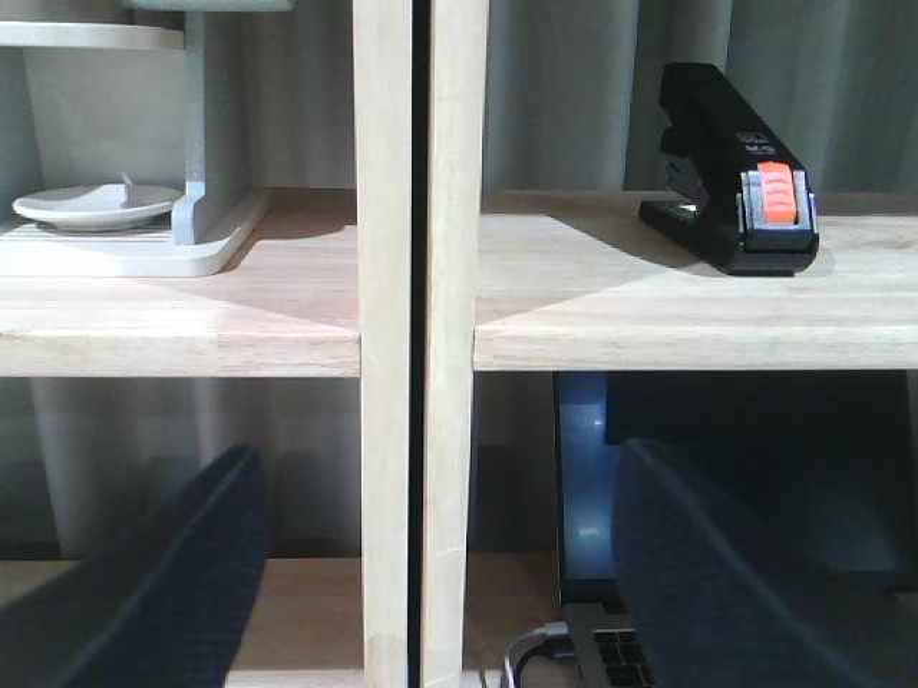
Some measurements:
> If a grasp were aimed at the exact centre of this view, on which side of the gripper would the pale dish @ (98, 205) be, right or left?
Left.
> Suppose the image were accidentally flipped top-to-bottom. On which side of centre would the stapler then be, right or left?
Right.
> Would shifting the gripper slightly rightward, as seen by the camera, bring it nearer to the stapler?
Yes.
